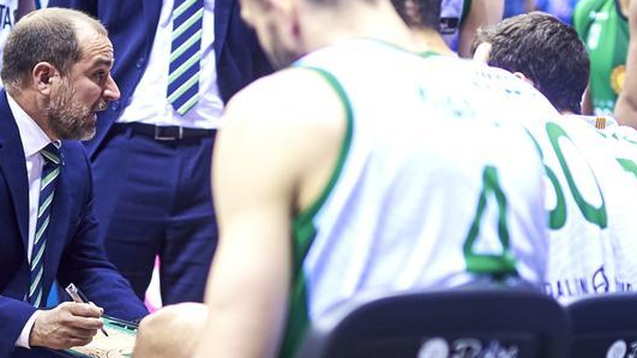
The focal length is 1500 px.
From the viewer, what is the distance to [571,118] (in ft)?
10.9

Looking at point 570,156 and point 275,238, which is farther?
point 570,156

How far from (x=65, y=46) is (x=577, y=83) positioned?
3.94 ft

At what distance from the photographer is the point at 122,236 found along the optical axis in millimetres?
3982

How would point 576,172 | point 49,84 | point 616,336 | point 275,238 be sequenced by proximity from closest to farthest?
point 275,238 < point 616,336 < point 576,172 < point 49,84

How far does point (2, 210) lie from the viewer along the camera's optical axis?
3.38 meters

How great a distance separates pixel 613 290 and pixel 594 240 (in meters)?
0.11

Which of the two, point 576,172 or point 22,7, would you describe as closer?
point 576,172

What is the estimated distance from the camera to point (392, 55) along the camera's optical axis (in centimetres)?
205

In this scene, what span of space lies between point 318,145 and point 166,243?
2120 mm

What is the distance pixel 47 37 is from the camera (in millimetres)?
3478

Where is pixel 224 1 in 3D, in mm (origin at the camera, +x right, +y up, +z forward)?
(-254, 481, 4077)

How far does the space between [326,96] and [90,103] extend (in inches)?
64.7

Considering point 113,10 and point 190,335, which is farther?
point 113,10

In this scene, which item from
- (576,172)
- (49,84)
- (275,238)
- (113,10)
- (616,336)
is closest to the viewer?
(275,238)

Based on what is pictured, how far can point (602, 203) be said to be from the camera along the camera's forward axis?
2.92m

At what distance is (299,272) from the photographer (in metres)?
1.97

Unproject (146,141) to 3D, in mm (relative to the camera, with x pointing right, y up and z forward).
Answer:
(-455, 100, 3990)

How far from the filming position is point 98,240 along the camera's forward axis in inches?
149

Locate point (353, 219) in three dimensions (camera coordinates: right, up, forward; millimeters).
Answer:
(46, -53, 1965)

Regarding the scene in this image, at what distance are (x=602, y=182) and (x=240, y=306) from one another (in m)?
1.45

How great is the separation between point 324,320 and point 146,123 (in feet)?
7.27

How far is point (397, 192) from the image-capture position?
1.97 metres
